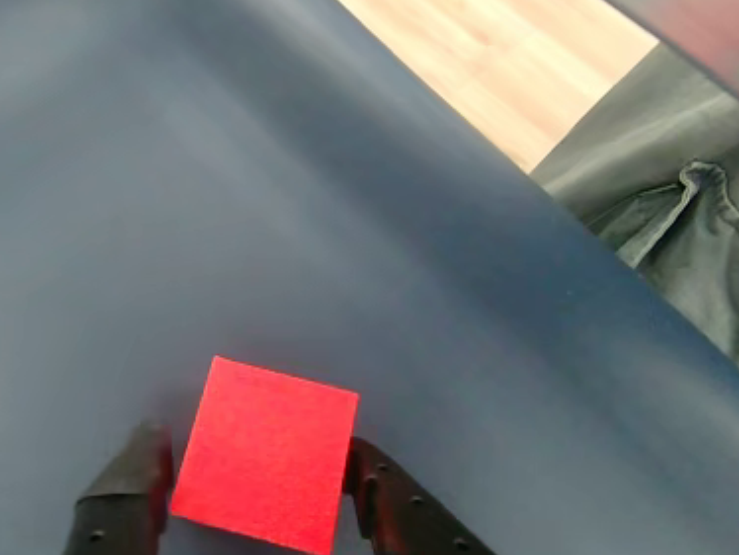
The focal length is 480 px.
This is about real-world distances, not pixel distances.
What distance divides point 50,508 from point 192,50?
0.153m

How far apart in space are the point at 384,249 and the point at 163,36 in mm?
109

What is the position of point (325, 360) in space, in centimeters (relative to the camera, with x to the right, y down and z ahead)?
(-1.3, 2.5, 14.3)

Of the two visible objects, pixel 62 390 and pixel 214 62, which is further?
pixel 214 62

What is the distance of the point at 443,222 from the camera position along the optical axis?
0.170 metres

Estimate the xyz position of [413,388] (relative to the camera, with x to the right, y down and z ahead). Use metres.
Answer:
(0.012, 0.033, 0.148)

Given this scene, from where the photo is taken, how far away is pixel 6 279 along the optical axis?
0.123 m

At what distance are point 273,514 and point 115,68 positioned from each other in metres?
0.151

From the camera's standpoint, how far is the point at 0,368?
115mm

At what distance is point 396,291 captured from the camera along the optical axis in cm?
15.7

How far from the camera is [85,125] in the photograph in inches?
5.75

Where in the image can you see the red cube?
[267,453]

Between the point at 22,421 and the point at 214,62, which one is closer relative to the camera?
the point at 22,421

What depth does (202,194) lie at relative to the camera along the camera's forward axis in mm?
150

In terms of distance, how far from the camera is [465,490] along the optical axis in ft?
0.466

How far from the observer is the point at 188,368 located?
0.430ft
